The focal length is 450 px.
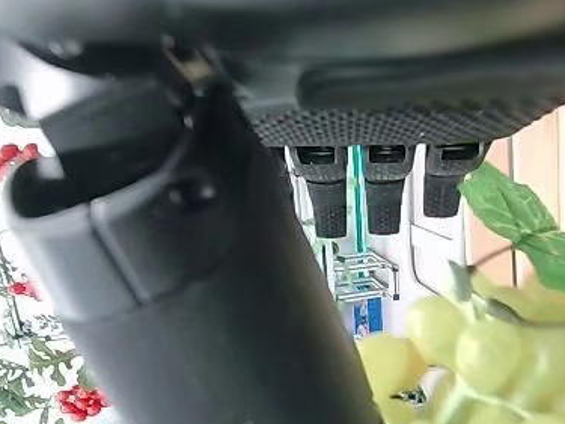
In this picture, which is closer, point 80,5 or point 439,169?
point 80,5

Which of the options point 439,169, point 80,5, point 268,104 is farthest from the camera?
point 439,169

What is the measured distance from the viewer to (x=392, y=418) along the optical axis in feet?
0.440

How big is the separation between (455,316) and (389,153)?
0.184 feet

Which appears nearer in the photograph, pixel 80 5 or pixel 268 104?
pixel 80 5

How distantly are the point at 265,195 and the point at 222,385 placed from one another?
27 mm

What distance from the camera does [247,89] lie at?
68mm

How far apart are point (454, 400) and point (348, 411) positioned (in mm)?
78

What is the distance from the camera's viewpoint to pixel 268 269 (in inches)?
2.50

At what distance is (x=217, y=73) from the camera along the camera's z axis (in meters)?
0.063

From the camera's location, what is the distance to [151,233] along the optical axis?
0.055 meters

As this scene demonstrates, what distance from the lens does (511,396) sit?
12.2cm

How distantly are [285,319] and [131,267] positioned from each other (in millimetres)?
22

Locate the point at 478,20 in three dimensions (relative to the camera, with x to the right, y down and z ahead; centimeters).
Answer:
(2.3, -2.2, 5.5)

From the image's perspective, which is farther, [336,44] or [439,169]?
[439,169]

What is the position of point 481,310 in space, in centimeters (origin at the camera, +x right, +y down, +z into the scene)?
(6.2, 3.0, 13.4)

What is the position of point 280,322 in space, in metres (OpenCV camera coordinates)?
(0.000, 0.016, 0.064)

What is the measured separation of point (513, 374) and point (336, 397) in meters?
0.082

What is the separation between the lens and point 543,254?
14.6 centimetres

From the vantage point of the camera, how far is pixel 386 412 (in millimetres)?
134

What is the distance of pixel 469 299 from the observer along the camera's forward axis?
0.142 m

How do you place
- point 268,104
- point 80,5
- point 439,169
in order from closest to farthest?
point 80,5
point 268,104
point 439,169
